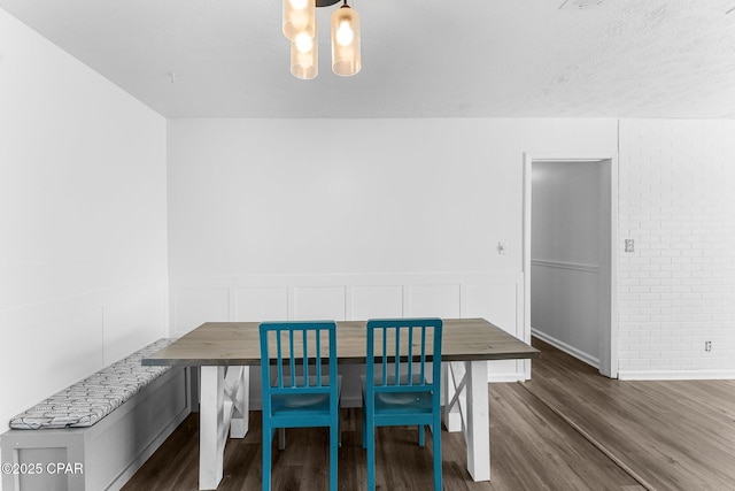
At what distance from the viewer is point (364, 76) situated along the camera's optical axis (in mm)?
2854

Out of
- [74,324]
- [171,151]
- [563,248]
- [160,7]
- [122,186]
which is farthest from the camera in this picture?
[563,248]

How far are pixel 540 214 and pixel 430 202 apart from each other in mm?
2157

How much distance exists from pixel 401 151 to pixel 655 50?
6.65 feet

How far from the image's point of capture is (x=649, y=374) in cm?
396

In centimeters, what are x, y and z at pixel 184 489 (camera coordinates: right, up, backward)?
(-100, -133, -226)

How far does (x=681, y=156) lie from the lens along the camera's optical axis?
3.95 meters

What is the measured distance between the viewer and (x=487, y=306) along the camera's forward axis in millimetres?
3939

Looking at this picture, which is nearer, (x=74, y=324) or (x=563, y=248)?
(x=74, y=324)

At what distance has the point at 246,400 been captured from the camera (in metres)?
2.98

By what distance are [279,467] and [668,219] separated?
4.03m

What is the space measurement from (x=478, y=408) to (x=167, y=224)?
10.1 ft

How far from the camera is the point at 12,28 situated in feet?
6.75

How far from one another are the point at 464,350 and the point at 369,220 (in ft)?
6.30

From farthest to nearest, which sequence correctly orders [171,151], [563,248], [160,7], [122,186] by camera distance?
[563,248] → [171,151] → [122,186] → [160,7]

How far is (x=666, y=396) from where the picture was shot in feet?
11.7

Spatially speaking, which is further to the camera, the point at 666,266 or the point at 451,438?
the point at 666,266

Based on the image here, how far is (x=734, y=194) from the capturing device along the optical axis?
3.97m

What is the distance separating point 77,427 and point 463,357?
1908mm

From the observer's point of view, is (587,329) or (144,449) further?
(587,329)

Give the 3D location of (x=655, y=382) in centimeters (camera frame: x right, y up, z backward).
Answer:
(270, -128, -389)

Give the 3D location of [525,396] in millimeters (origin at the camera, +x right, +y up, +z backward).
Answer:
(1362, -1298, -3578)

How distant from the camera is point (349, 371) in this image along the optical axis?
11.4ft
